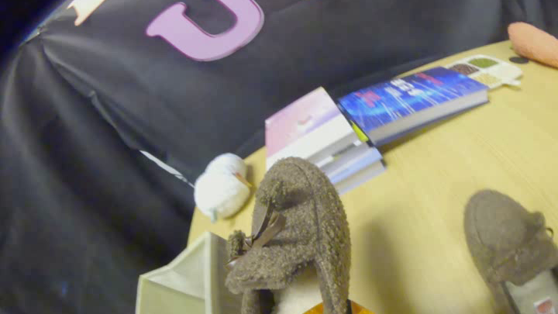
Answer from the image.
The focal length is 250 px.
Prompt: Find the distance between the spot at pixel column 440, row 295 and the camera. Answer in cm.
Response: 20.7 cm

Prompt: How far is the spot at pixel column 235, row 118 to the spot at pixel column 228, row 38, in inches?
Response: 12.9 in

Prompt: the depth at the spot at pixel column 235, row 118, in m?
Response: 0.892 m

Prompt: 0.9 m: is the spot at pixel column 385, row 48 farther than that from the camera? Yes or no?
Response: no

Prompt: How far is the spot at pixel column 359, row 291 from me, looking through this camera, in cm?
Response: 27.8 cm

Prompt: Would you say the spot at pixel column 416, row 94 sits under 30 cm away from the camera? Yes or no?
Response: no

